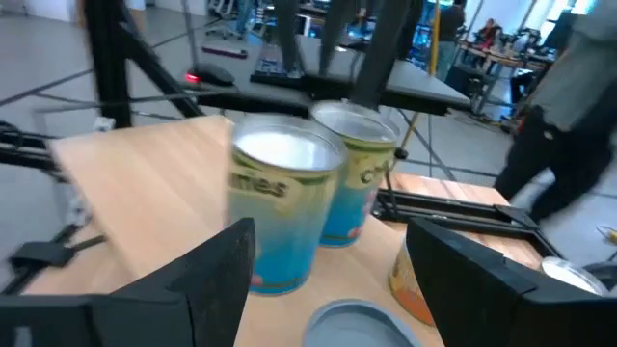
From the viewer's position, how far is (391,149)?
0.216 m

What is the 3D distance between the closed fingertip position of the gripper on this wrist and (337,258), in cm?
14.4

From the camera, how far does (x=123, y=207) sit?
0.246 metres

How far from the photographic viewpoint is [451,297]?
81 millimetres

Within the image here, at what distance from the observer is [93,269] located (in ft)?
1.170

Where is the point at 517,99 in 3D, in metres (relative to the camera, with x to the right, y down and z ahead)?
(3.011, -1.086, 4.413)

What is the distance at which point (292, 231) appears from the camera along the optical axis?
0.174 m

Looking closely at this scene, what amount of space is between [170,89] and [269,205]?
1.100 feet

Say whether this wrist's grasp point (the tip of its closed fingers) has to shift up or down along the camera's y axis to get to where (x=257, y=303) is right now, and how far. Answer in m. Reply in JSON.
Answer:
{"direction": "down", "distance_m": 0.062}

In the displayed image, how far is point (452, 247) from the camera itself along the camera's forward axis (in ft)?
0.264

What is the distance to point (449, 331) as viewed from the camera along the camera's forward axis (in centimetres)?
8.2

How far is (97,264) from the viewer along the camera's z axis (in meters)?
0.363

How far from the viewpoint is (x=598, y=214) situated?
2.714 m

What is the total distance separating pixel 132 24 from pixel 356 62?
74.1cm

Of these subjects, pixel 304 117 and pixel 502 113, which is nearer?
pixel 304 117

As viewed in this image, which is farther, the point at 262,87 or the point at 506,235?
the point at 262,87

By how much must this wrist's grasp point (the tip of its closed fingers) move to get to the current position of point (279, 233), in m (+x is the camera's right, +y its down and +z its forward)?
(-0.025, 0.013, 0.064)

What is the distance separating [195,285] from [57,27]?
5706 mm

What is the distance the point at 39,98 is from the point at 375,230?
3.157m

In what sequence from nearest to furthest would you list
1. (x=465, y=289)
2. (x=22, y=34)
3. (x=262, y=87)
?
(x=465, y=289), (x=262, y=87), (x=22, y=34)

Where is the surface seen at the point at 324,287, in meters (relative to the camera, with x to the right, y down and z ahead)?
(0.013, 0.078, 0.218)

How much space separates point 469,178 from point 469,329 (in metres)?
3.165

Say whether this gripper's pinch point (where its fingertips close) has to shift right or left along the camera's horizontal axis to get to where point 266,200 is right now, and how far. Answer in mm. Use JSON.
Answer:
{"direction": "left", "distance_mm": 31}

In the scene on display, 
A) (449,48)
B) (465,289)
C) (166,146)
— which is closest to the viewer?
(465,289)

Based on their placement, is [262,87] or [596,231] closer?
[262,87]

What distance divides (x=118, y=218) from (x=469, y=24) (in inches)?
223.30

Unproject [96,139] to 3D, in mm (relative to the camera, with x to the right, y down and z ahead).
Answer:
(-214, -38, 320)
